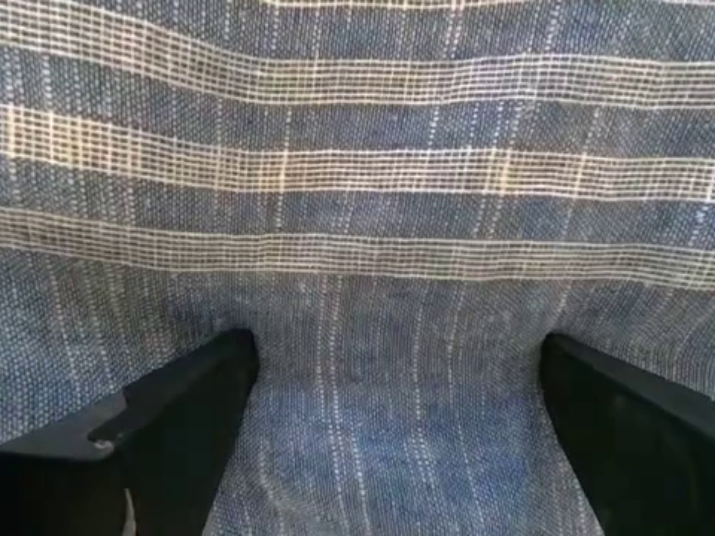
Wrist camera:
Input: Depth to the point at [386, 164], please. [mm]
Output: 95
Input: Report the depth value at the point at [536, 119]. [mm]
Output: 94
Input: So how far away from us is the point at [180, 52] in this picture? [mm]
Output: 89
Input: How far apart, point to point, are the point at [536, 119] and the point at [386, 164]? [mm]
Output: 30
Input: The point at [495, 93]: less than 60 mm from camera? (yes/no)
Output: No.
Input: The point at [495, 93] and the point at [678, 369]: distance? [mm]
Output: 75
Input: Looking at this photo, what's the depth of the point at [630, 73]? [mm]
Output: 94
